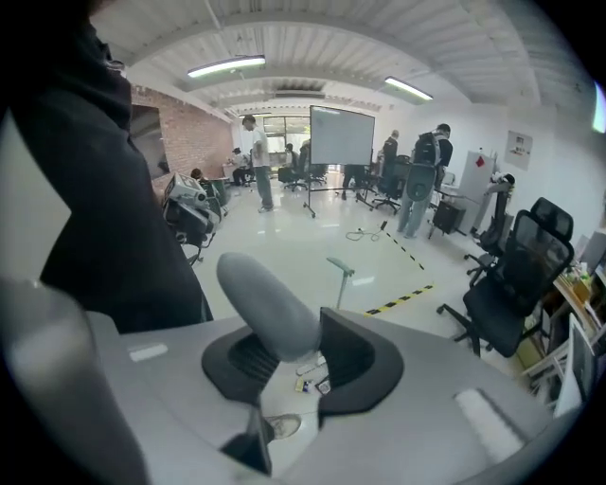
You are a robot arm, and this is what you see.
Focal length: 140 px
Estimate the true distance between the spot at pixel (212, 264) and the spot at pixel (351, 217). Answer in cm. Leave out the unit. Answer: 220.9
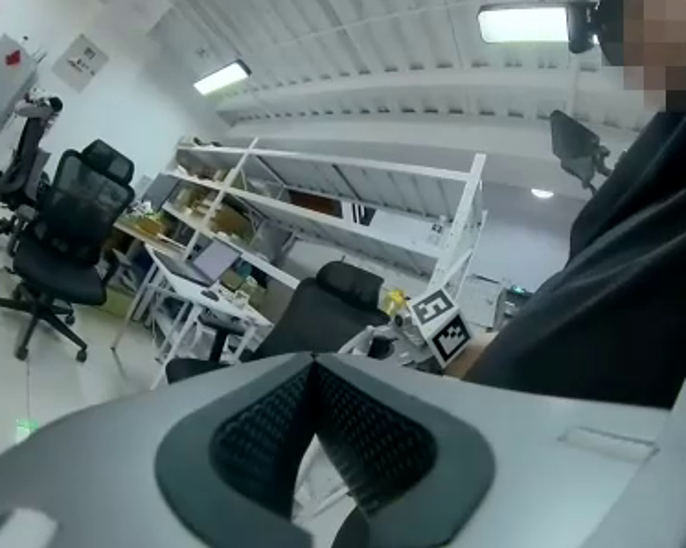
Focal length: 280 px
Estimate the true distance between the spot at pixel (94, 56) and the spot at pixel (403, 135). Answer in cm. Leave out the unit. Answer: 386.1
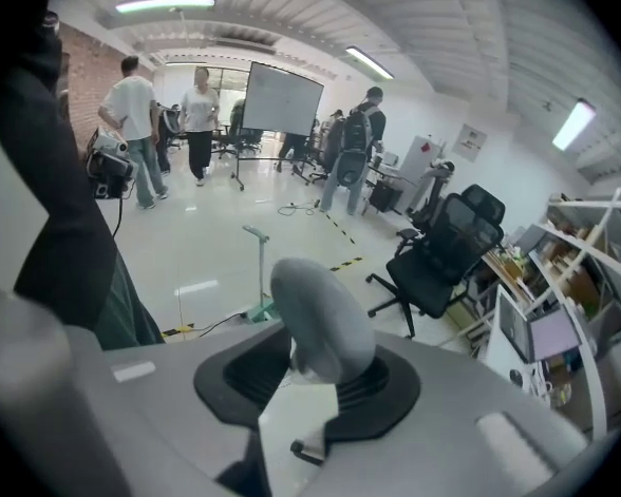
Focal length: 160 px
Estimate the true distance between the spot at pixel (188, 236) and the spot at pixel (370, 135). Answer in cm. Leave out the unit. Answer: 218.6
